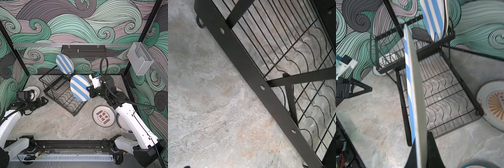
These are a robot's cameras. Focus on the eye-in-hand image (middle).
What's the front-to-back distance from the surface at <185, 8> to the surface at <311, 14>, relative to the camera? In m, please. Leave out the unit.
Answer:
0.146
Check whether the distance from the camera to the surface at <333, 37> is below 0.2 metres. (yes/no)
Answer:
No
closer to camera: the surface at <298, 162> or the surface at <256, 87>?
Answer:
surface at <256, 87>
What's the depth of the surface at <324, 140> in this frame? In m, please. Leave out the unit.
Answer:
0.351
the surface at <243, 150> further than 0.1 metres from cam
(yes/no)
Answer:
Yes
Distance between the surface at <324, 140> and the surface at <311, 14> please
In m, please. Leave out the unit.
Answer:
0.326
